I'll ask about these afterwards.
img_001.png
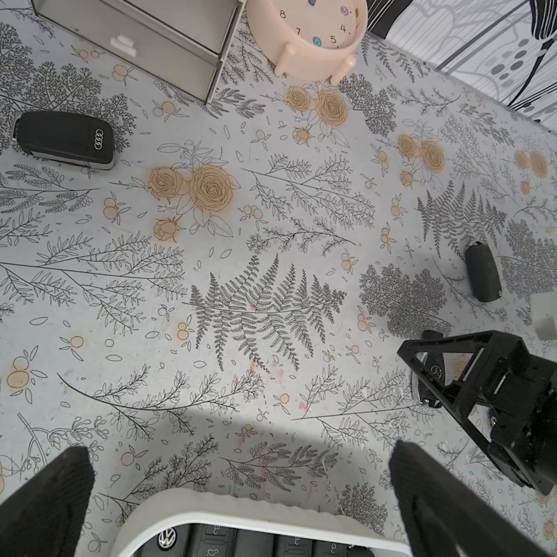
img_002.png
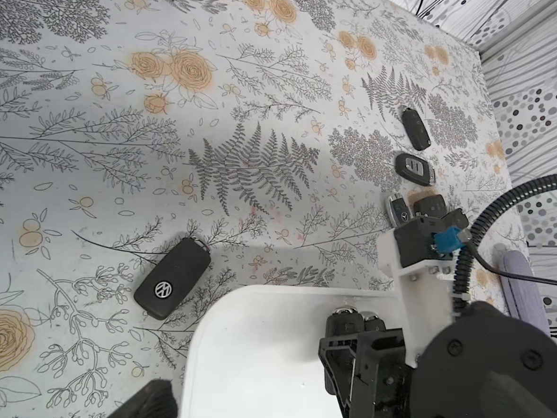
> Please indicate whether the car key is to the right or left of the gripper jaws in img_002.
right
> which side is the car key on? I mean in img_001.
left
